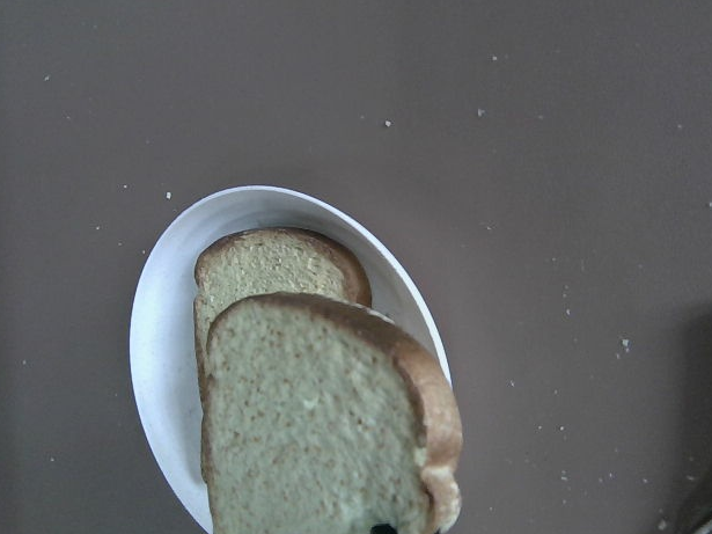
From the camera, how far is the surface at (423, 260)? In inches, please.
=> 10 in.
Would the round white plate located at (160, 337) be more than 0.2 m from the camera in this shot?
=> yes
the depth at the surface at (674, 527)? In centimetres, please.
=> Looks like 21 cm.
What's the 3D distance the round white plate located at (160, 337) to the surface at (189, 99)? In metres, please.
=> Around 0.14 m, point to point.
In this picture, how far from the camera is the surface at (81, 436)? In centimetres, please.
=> Approximately 40 cm.
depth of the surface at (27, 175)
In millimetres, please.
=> Around 400 mm.
